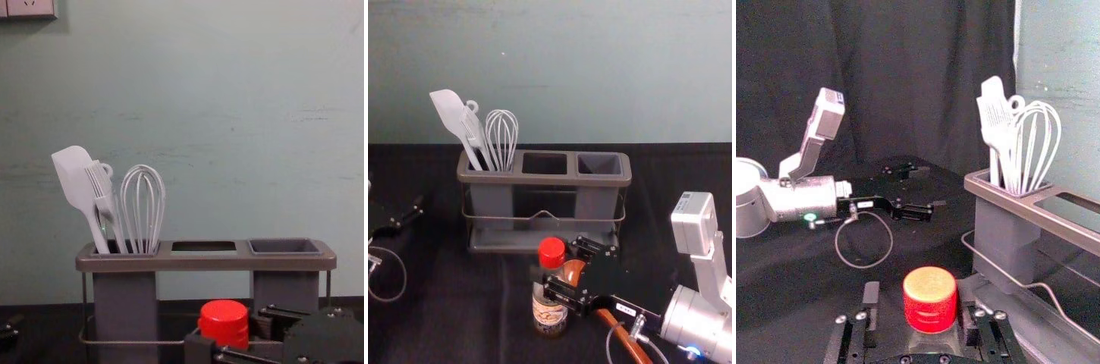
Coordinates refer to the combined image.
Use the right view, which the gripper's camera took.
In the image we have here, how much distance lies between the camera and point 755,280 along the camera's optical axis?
41.3cm

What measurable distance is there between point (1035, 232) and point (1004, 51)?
26.84 inches

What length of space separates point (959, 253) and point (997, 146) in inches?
8.95

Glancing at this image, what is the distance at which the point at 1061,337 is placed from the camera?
0.32 metres

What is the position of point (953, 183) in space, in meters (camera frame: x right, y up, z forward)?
(0.083, -0.003, 0.722)

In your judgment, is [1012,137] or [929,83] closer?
[1012,137]

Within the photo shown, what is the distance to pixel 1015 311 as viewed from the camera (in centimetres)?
34.8

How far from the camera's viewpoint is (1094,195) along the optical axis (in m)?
0.80

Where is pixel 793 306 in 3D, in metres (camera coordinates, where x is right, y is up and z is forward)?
(-0.159, -0.160, 0.371)

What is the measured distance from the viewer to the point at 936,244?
0.49 meters

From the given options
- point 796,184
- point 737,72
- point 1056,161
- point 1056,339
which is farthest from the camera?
point 1056,161

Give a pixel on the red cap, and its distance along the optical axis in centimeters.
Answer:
[929, 299], 16.1 centimeters

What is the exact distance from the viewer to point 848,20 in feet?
2.31

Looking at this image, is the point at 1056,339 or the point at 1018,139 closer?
the point at 1018,139

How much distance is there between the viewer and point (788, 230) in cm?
53.1

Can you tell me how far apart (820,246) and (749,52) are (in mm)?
474

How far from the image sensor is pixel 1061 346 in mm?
308

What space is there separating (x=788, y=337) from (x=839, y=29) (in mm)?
662
